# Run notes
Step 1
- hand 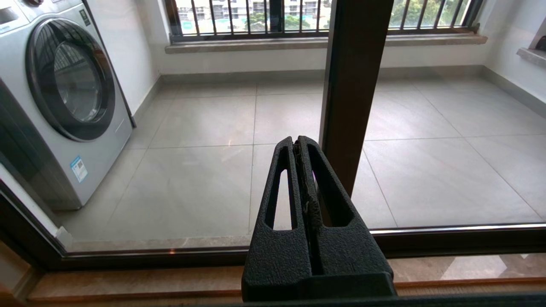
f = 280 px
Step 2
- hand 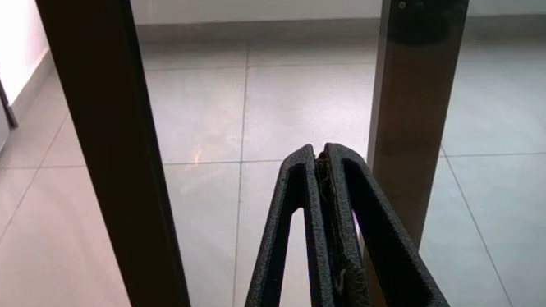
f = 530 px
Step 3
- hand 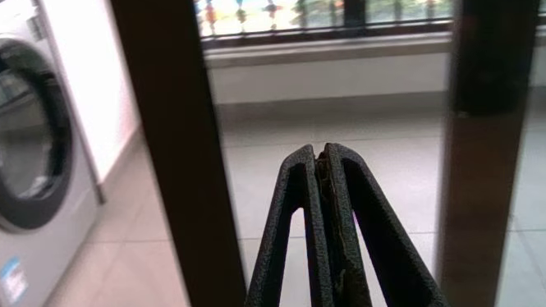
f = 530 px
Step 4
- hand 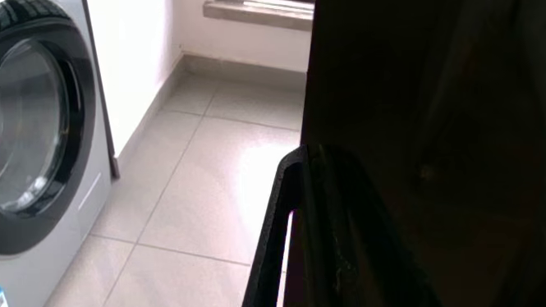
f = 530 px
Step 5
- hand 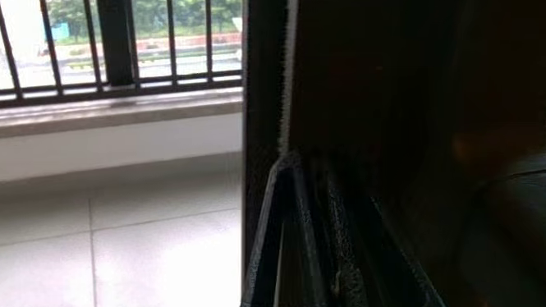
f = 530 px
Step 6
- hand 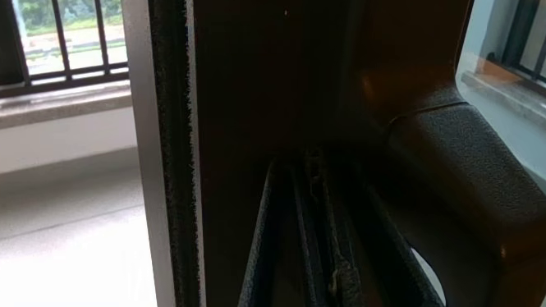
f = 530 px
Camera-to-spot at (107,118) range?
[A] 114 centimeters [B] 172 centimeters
[B] 172 centimeters

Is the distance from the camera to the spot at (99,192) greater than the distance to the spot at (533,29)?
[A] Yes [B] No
[B] No

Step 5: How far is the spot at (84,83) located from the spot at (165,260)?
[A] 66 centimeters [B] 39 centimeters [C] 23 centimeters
[A] 66 centimeters

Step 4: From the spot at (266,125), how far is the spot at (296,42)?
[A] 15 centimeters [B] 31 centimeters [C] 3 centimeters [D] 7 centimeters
[B] 31 centimeters

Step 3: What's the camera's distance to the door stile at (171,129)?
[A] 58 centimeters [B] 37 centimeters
[A] 58 centimeters

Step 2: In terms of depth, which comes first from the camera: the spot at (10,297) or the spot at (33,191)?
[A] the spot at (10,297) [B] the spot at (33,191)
[A] the spot at (10,297)

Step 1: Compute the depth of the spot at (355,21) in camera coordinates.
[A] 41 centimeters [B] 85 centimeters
[A] 41 centimeters

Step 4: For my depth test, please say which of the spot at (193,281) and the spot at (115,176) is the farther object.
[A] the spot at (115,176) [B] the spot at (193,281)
[A] the spot at (115,176)

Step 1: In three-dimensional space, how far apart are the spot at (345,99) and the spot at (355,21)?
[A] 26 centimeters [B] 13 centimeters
[B] 13 centimeters

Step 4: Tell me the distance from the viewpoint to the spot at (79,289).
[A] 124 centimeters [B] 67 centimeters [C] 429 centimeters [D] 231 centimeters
[A] 124 centimeters

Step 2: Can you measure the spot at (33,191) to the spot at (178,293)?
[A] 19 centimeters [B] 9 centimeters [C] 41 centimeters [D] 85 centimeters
[D] 85 centimeters

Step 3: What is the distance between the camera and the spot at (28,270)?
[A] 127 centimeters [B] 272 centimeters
[A] 127 centimeters

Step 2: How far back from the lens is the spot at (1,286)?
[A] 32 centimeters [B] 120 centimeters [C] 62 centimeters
[B] 120 centimeters

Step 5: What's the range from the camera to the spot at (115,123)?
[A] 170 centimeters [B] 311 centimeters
[A] 170 centimeters

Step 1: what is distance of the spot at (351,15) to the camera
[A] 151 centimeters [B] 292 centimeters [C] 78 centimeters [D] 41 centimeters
[D] 41 centimeters

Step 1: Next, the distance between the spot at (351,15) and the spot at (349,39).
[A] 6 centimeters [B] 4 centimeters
[B] 4 centimeters

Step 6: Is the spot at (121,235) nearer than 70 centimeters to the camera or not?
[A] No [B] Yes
[A] No

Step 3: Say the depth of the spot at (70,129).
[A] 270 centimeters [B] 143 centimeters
[B] 143 centimeters

